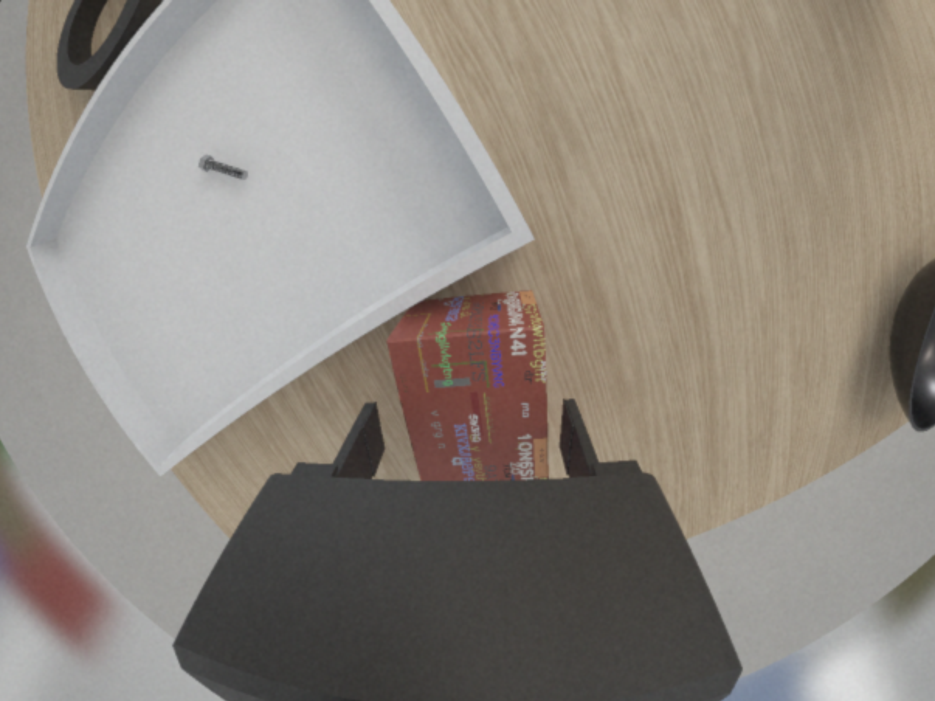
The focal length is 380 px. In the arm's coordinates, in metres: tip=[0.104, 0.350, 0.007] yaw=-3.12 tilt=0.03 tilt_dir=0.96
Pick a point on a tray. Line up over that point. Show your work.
Tray: at (267, 242)
Going straight down, the gripper lands at: (475, 376)
Error right in the image ≈ -0.101 m
Error up in the image ≈ 0.077 m
Image right, in the arm's axes = (cos(yaw), sin(yaw)) = (cos(-3.12), sin(-3.12)) = (-1.000, -0.022)
Image up, in the arm's axes = (-sin(yaw), cos(yaw)) = (0.022, -1.000)
Move = error right * image right + error up * image up = -0.101 * (-1.000, -0.022) + 0.077 * (0.022, -1.000) = (0.103, -0.075) m
Target = tip + move = (0.104, 0.350) + (0.103, -0.075) = (0.207, 0.275) m
Length of the move = sqrt(0.103^2 + (-0.075)^2) = 0.127 m
Already lined up (within 0.02 m)? 0.127 >= 0.02, so no
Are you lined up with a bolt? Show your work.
Bolt: at (220, 168)
Going straight down, the gripper lands at: (475, 376)
Error right in the image ≈ -0.121 m
Error up in the image ≈ 0.120 m
Image right, in the arm's axes = (cos(yaw), sin(yaw)) = (cos(-3.12), sin(-3.12)) = (-1.000, -0.022)
Image up, in the arm's axes = (-sin(yaw), cos(yaw)) = (0.022, -1.000)
Move = error right * image right + error up * image up = -0.121 * (-1.000, -0.022) + 0.120 * (0.022, -1.000) = (0.124, -0.117) m
Target = tip + move = (0.104, 0.350) + (0.124, -0.117) = (0.228, 0.233) m
Length of the move = sqrt(0.124^2 + (-0.117)^2) = 0.170 m
Lined up (within 0.02 m)? 0.170 >= 0.02, so no
